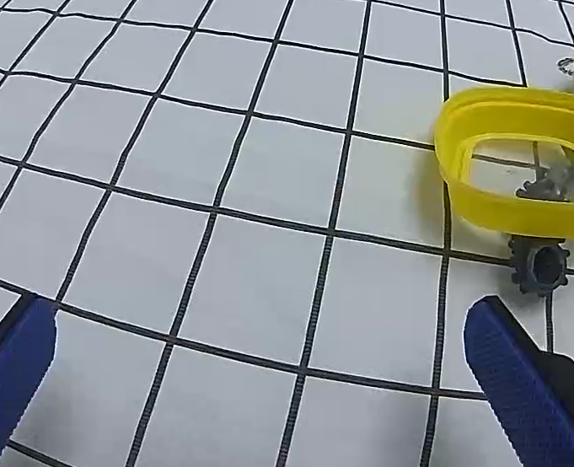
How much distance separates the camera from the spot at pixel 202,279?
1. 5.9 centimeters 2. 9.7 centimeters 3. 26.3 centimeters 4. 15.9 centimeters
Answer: 4. 15.9 centimeters
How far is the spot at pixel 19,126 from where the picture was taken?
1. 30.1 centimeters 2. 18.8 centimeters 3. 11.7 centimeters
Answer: 2. 18.8 centimeters
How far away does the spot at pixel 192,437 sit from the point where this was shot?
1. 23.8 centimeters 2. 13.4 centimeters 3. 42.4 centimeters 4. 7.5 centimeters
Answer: 2. 13.4 centimeters
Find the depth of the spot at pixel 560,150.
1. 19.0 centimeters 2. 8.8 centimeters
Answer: 1. 19.0 centimeters
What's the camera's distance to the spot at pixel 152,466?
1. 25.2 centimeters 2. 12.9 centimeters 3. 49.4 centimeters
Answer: 2. 12.9 centimeters
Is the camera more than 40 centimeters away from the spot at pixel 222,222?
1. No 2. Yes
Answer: 1. No
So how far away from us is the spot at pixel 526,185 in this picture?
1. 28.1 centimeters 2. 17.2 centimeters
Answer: 2. 17.2 centimeters
